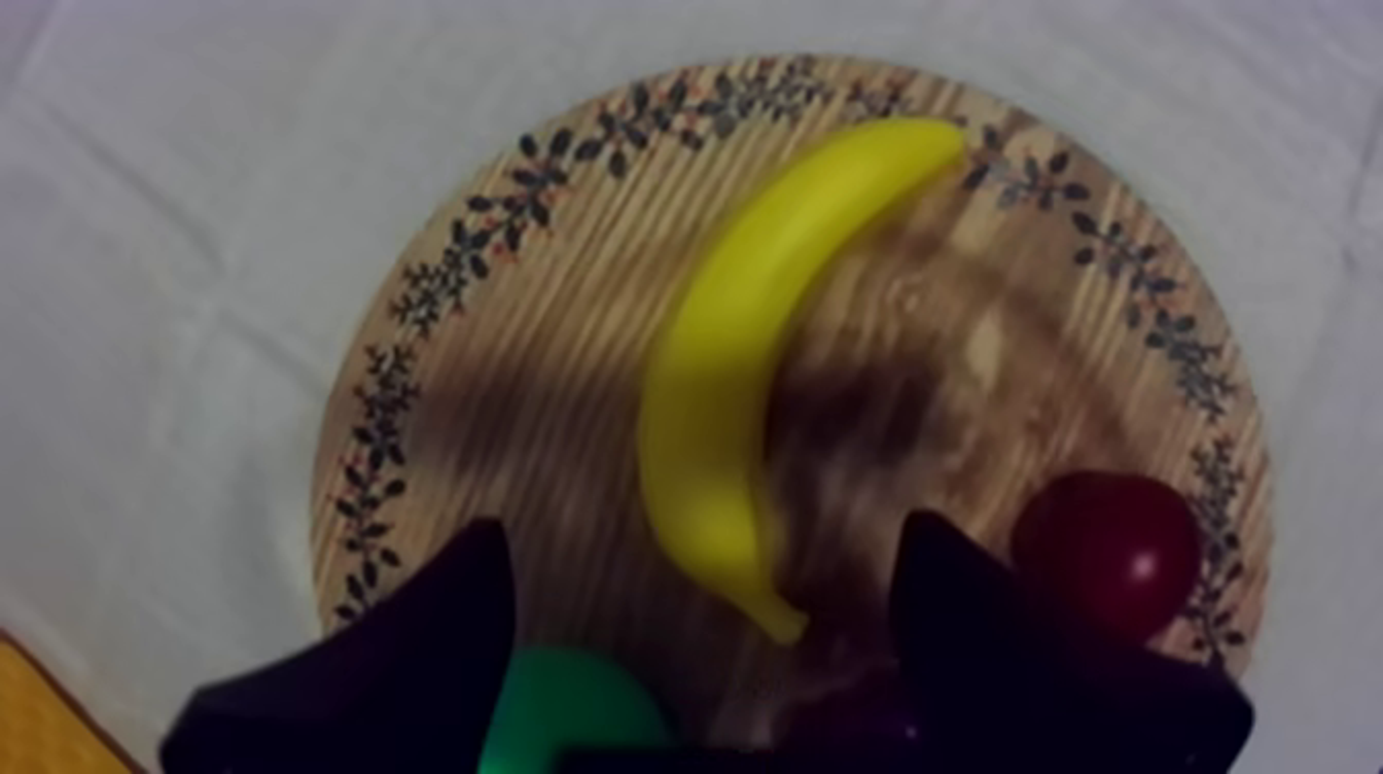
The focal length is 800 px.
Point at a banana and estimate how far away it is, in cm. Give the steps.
Position in the image: (723, 336)
Endpoints: (697, 581), (848, 127)
Apparent span = √((848 − 697)² + (581 − 127)²) = 478 px
True span ≈ 13.5 cm
Distance = focal length × true span ÷ apparent span = 800 × 13.5 ÷ 478 = 22.6 cm
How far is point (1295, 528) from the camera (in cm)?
22.7
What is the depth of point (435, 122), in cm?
25.8
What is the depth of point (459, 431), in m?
0.248
